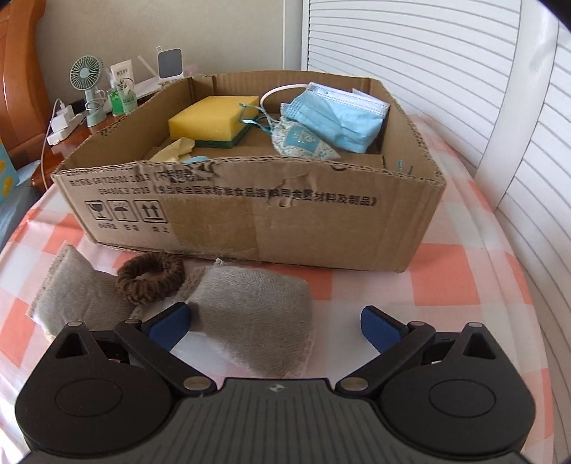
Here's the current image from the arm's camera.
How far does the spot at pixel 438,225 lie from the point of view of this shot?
196 mm
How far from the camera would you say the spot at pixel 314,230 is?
141 mm
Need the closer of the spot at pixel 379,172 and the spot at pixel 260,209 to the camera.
the spot at pixel 379,172
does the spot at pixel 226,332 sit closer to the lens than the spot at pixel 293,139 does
yes
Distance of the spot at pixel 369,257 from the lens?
151 mm
